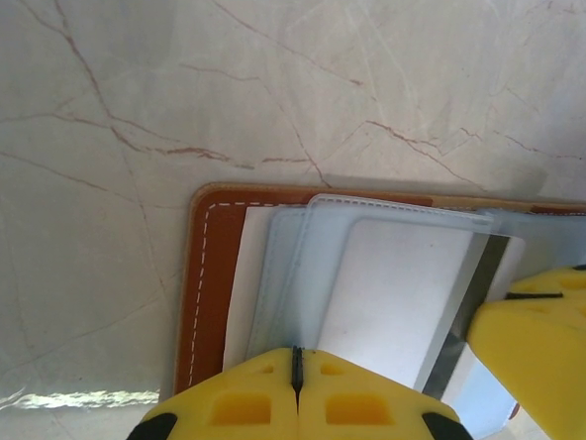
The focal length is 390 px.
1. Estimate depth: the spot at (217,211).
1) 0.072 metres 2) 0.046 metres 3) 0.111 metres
1) 0.072 metres
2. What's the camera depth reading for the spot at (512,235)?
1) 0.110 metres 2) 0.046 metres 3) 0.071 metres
1) 0.110 metres
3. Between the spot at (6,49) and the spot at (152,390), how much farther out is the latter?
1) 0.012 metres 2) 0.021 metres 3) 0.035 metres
3) 0.035 metres
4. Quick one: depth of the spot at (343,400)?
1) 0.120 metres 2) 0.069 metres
2) 0.069 metres
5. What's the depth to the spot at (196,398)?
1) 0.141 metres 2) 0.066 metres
2) 0.066 metres
